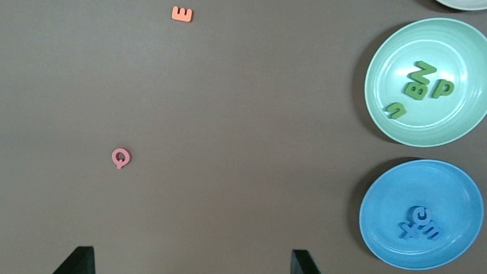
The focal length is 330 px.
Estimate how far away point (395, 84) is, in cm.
53.6
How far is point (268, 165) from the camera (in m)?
0.58
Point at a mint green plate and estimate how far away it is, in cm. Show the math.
Location: (449, 45)
Endpoints: (425, 19), (425, 146)
Size in the image = 146 - 19 = 127 px
Real size ≈ 19.9 cm
Depth = focal length * real size / size in the image = 330 * 19.9 / 127 = 51.7 cm
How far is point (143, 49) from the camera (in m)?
0.57
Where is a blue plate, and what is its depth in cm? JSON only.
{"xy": [421, 217], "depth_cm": 57.1}
